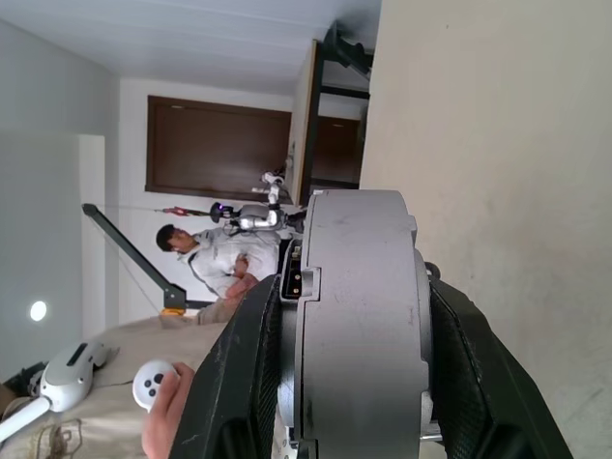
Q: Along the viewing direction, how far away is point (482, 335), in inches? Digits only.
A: 2.8
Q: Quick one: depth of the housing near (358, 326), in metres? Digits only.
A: 0.075
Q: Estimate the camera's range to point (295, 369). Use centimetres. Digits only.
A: 7.4
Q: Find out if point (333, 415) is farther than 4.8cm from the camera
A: yes
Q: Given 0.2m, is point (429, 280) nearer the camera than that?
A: yes
